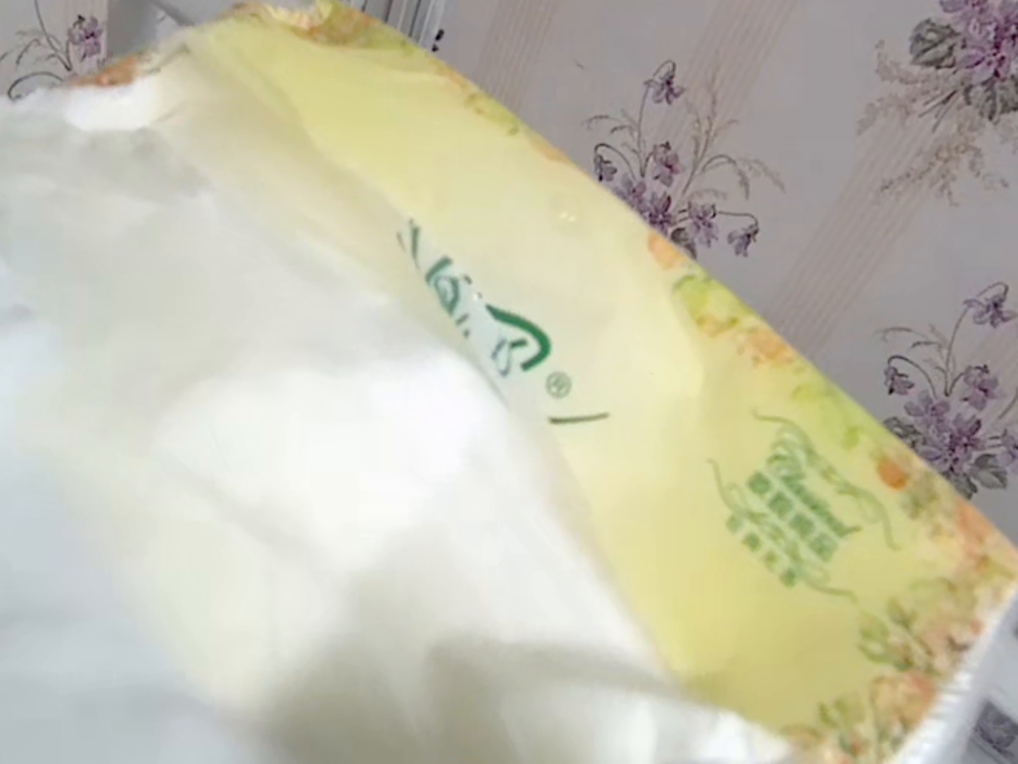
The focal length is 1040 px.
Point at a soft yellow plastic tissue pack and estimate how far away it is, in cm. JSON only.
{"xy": [814, 576], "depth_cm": 12.8}
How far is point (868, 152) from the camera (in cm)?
55.9
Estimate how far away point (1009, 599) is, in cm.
13.2
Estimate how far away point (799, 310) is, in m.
0.62
